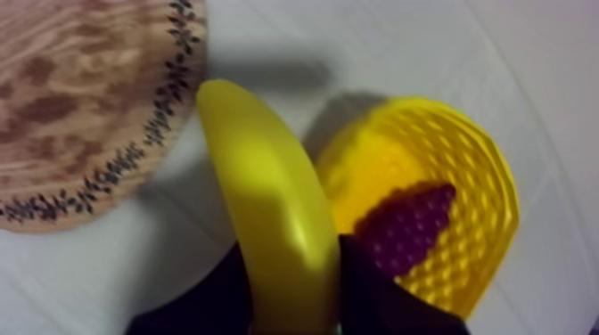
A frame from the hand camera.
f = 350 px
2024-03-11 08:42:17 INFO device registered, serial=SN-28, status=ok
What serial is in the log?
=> SN-28
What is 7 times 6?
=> 7 times 6 is 42.
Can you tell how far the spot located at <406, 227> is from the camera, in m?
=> 0.280 m
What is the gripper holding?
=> The gripper is holding a yellow toy banana.
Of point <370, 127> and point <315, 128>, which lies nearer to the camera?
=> point <370, 127>
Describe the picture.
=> A dark gripper holds a yellow toy banana above a white surface, near a yellow basket with a purple toy bunch of grapes in it and a brown round object with a leafy patterned border.
